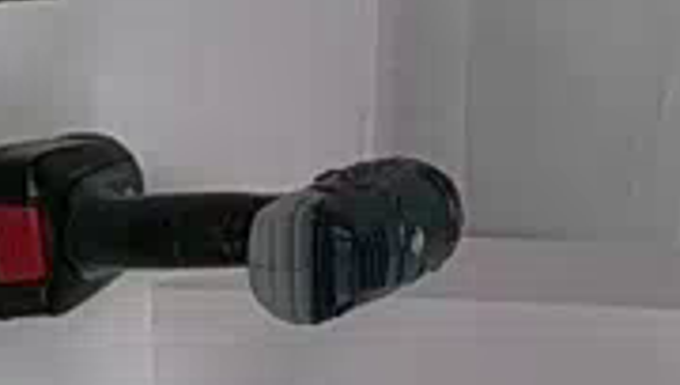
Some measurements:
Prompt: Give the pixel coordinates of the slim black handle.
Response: (168,232)

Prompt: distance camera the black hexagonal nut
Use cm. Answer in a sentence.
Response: I'd need a view that shows the black hexagonal nut, and this one doesn't.

